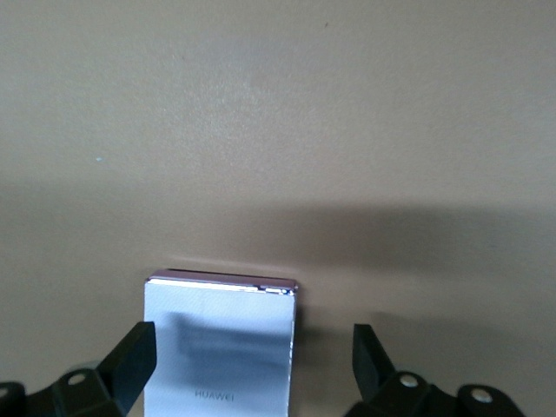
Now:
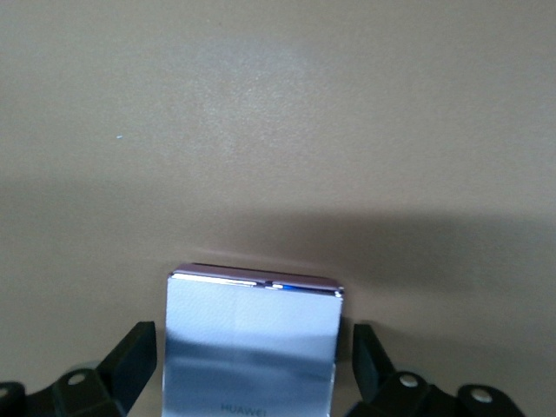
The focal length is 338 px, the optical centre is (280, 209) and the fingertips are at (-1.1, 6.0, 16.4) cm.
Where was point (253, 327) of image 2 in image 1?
[219, 323]
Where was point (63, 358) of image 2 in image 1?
[57, 358]
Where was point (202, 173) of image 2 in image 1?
[186, 176]
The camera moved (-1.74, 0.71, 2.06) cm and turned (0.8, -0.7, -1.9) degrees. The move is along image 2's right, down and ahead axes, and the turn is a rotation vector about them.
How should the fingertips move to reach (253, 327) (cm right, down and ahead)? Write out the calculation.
Match in image 1: (219, 323)
Lens distortion: small
With the camera's turn undone = (219, 323) rotated by (-0.8, 0.7, 1.9) degrees = (219, 326)
Shift in x = 219 − 253 = -34 px
Pixels from centre = 219 − 280 = -61 px
Depth = (focal length × move right − pixels from centre × move ahead) ÷ shift = (338 × (-1.74) − (-61) × 2.06) ÷ (-34) = (-588.12 − (-125.66)) ÷ (-34) = -462.46 ÷ (-34) = 13.6 cm
Right of the camera = (x − centre x) × depth ÷ focal length = (253 − 280) × 13.6 ÷ 338 = -1.1 cm
Down from the camera = (y − centre y) × depth ÷ focal length = (327 − 209) × 13.6 ÷ 338 = 4.7 cm
From the fingertips = (right, down, depth) − fingertips = (-1.1, 4.7, 13.6) − (-1.1, 6.0, 16.4) = (0.0, -1.3, -2.8) cm
Between the fingers? maybe
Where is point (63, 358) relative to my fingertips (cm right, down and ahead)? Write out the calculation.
Match in image 1: (57, 358)
Lens distortion: small
With the camera's turn undone = (57, 358) rotated by (-0.8, 0.7, 1.9) degrees = (57, 355)
Shift in x = 57 − 63 = -6 px, too small to triangulate
Depth by eye ≈ 17.0 cm
Right of the camera ≈ -11.1 cm
Down from the camera ≈ 7.6 cm
From the fingertips = (right, down, depth) − fingertips = (-11.1, 7.6, 17.0) − (-1.1, 6.0, 16.4) = (-10.0, 1.6, 0.6) cm
Between the fingers? no
